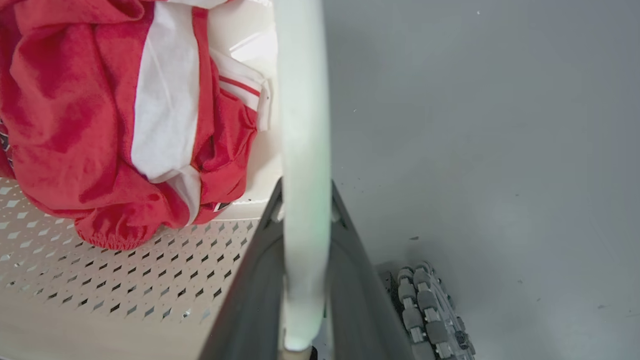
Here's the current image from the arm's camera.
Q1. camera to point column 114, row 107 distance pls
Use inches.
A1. Approximately 6.9in

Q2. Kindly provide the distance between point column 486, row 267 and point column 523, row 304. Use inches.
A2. Approximately 1.2in

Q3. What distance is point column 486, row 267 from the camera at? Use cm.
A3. Approximately 17.8cm

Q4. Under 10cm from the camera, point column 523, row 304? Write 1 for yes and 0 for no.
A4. 0

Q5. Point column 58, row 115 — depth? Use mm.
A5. Approximately 172mm

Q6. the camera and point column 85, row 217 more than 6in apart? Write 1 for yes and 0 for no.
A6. 1

